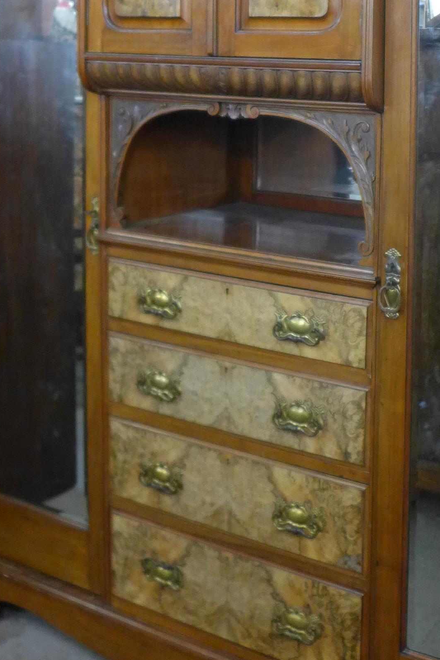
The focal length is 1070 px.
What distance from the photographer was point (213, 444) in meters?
2.40

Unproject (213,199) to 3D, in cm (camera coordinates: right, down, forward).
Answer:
(-2, -33, 274)

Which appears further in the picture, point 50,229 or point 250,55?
point 50,229

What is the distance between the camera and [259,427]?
2.31 metres

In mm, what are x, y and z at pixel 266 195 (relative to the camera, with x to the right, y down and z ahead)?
(120, -349, 2756)

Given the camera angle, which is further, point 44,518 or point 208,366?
point 44,518

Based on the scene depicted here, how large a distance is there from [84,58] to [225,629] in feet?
4.24

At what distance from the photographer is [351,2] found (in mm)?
1913

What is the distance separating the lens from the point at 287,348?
7.32ft

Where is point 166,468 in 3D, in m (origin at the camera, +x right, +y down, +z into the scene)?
(-0.12, 0.30, 2.49)

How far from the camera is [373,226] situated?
2.04m

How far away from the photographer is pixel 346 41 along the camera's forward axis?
1.94 meters

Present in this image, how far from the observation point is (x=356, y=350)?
6.98 ft

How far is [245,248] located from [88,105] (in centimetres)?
52

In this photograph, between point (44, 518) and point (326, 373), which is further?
point (44, 518)

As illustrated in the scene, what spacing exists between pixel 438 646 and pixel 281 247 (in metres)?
0.85

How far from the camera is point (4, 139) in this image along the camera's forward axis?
2.76 meters

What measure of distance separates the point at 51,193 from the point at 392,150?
105 centimetres

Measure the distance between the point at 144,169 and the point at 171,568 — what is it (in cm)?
91

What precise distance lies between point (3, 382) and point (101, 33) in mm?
1025

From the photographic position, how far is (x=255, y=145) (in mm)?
2761
